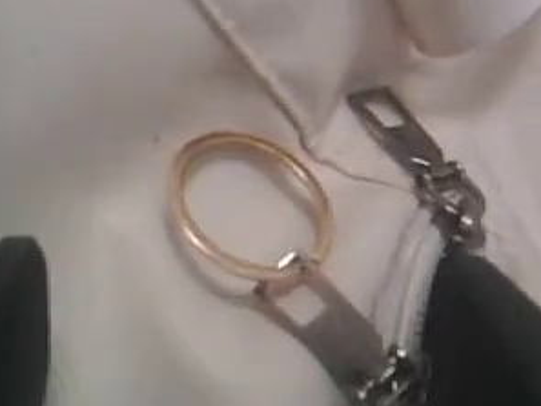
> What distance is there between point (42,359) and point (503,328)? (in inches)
About 2.2 in.
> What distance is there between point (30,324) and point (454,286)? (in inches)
About 2.0 in.
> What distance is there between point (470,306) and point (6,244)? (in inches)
About 2.2 in.
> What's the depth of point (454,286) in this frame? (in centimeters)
Around 11.3 cm.
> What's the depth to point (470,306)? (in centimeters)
The depth is 10.7 cm.
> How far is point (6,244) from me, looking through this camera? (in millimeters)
114 mm or so.
